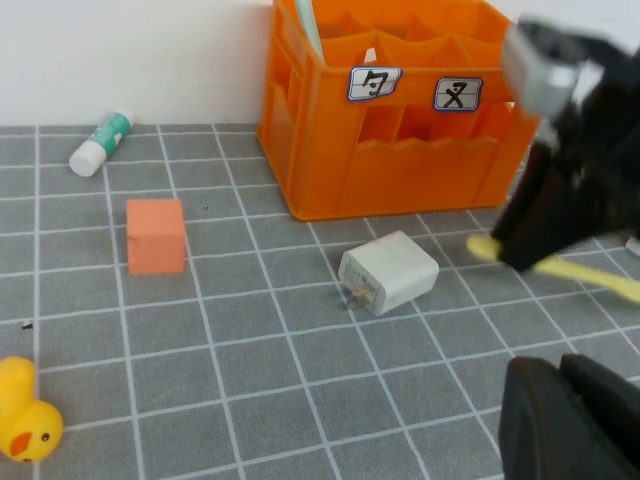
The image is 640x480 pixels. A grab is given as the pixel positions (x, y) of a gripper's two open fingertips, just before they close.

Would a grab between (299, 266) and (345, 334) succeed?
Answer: No

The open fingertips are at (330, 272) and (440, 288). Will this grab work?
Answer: Yes

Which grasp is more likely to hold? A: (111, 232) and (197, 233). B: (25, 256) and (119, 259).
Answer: A

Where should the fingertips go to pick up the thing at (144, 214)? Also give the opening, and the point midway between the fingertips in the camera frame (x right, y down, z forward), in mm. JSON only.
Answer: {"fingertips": [[111, 248], [197, 246]], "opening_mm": 58, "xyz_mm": [-114, -1, 427]}

